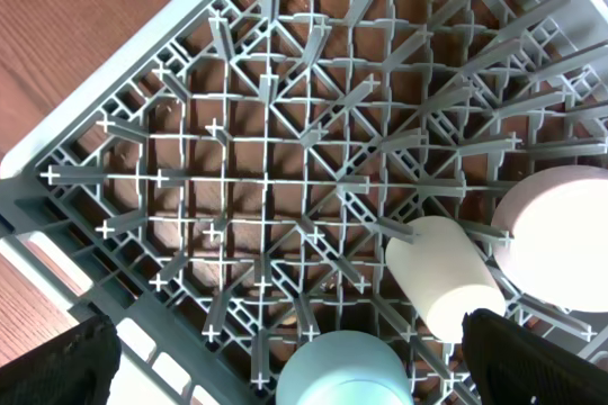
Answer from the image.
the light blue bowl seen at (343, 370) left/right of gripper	right
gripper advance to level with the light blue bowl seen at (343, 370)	124 mm
